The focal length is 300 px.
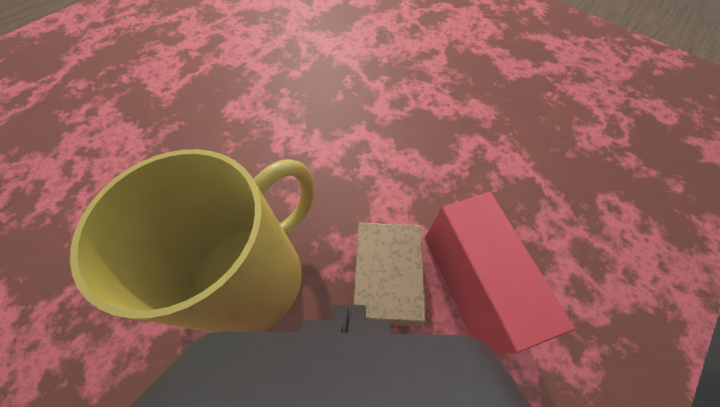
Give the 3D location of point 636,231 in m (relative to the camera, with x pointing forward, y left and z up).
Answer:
(0.254, -0.236, -0.024)

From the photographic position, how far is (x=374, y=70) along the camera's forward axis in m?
0.347

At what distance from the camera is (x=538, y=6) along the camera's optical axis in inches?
16.04

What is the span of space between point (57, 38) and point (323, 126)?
372 mm

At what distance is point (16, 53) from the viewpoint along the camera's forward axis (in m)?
0.360

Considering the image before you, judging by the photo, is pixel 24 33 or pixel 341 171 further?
pixel 24 33

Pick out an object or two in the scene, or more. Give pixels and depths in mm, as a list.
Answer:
- mug [191, 243]: 217 mm
- box [390, 273]: 205 mm

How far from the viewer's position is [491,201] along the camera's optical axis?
0.200 metres

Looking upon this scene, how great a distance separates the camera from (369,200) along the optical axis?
0.879 ft

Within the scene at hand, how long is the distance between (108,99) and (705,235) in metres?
0.590

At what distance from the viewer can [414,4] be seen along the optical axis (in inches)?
16.10

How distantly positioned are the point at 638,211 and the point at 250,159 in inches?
14.03

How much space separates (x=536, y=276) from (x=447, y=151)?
15.2 cm

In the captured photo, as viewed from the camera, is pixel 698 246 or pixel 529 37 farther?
pixel 529 37

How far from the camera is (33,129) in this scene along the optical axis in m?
0.306

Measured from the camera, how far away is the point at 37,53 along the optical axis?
36.0cm

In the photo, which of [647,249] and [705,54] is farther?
[705,54]

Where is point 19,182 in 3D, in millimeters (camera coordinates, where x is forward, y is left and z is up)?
(276, 315, 19)
